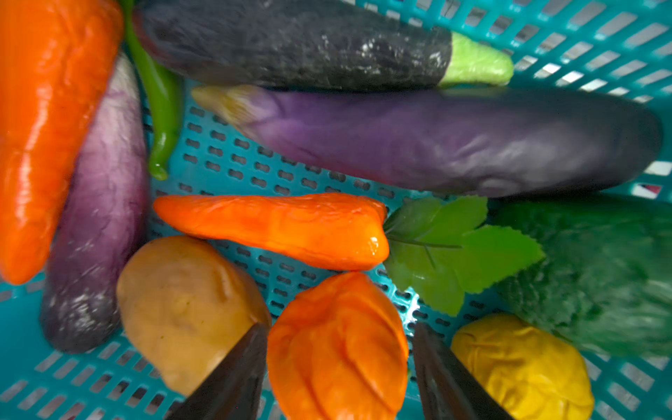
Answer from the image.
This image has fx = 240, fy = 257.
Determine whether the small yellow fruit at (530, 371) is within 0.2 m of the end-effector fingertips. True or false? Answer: True.
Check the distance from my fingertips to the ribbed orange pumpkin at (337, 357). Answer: Approximately 1.1 cm.
